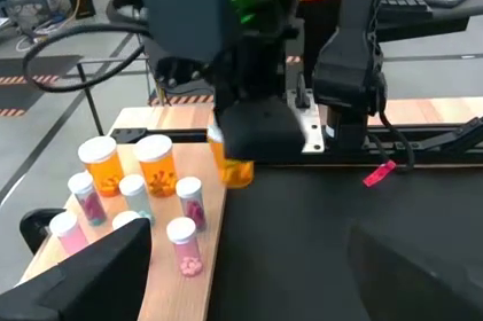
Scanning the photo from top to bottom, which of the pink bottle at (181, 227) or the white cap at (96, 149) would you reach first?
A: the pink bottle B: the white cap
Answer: B
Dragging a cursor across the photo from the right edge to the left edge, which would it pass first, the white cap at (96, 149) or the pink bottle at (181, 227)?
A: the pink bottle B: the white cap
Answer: A
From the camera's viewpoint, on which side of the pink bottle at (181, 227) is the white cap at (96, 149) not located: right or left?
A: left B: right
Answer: B
